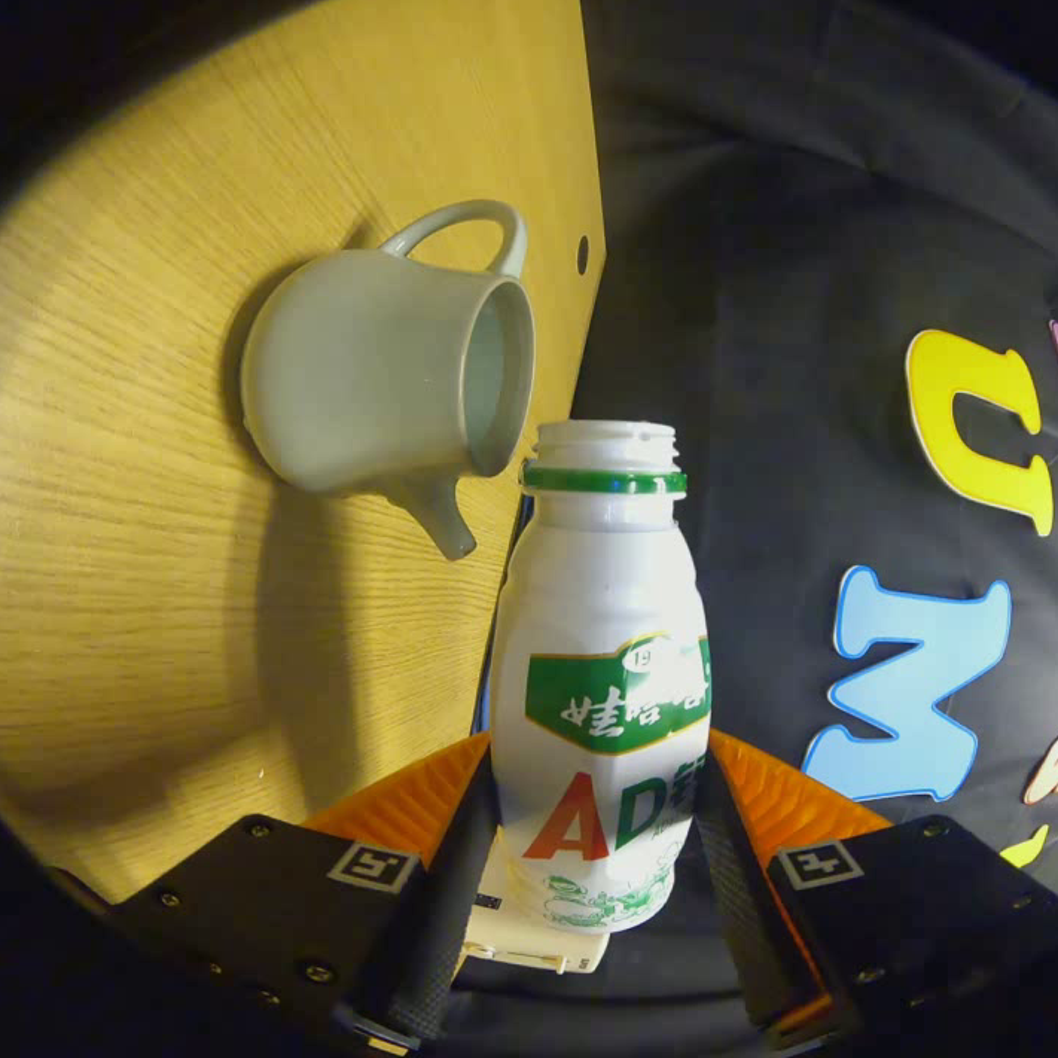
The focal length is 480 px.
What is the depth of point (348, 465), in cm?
8.7
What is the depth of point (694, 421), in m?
0.568
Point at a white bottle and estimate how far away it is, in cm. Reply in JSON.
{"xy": [600, 646], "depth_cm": 9.2}
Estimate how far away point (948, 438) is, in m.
0.491
